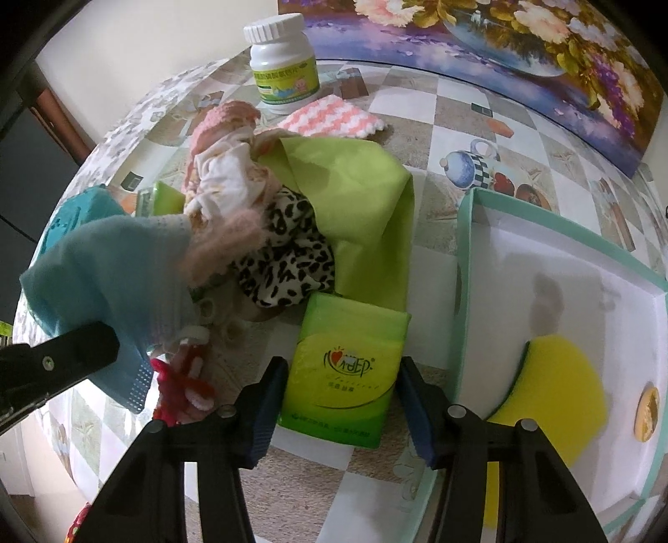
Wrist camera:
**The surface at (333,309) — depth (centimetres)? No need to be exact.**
11

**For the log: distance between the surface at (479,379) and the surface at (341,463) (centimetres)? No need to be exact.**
9

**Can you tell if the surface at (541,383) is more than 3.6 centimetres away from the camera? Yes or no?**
Yes

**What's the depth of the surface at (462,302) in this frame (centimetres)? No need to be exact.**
11

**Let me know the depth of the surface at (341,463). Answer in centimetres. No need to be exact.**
11

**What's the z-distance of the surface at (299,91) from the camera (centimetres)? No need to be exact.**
18

